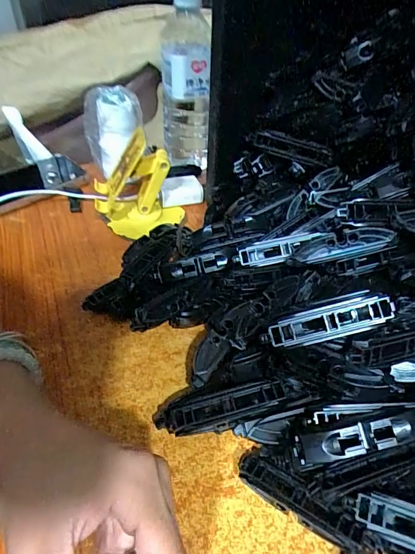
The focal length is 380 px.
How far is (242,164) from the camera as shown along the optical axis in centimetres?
38.7

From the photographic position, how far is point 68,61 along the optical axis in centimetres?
79.3

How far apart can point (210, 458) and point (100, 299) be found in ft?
0.525

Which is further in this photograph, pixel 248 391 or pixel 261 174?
pixel 261 174

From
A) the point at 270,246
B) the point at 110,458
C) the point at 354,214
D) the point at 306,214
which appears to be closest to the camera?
the point at 110,458

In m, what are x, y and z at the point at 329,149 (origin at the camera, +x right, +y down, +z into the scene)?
(0.118, -0.124, 0.368)

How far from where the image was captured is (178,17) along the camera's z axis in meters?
0.734

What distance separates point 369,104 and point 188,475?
0.349 meters

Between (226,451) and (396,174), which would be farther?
(396,174)

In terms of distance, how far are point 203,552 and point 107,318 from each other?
0.192 metres

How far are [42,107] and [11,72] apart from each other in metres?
0.132

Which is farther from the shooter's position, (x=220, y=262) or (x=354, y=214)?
(x=220, y=262)

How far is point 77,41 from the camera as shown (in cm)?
82.8

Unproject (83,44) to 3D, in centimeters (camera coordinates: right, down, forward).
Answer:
(-27.1, -50.8, 82.5)

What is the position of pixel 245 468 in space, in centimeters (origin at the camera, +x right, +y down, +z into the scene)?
(2.4, 12.1, 23.9)

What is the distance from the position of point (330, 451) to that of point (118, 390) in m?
0.159

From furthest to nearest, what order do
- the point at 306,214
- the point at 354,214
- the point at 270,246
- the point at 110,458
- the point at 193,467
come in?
the point at 306,214 > the point at 270,246 > the point at 354,214 > the point at 193,467 > the point at 110,458

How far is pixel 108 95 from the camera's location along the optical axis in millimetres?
448

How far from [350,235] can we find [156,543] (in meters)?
0.231

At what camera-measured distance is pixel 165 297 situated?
32.8cm

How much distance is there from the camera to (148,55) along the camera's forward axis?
0.757 meters

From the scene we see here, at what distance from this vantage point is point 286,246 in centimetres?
31.7

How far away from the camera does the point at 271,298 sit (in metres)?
0.285
